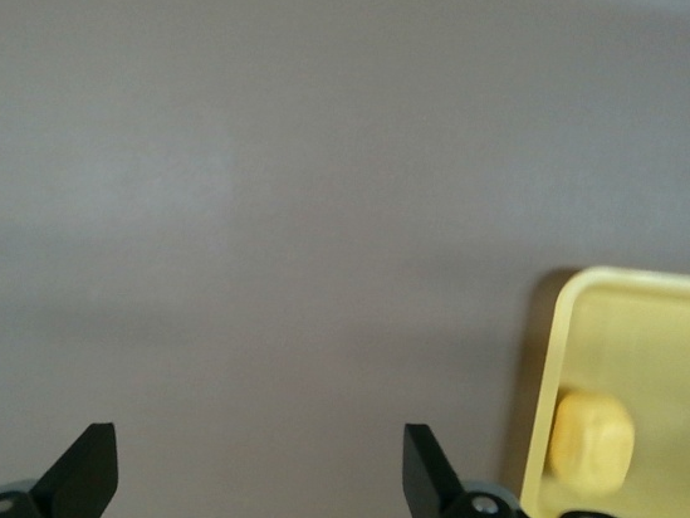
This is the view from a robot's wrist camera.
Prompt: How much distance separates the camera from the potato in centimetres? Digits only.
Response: 43.0

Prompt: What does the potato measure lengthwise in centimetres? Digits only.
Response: 9.5

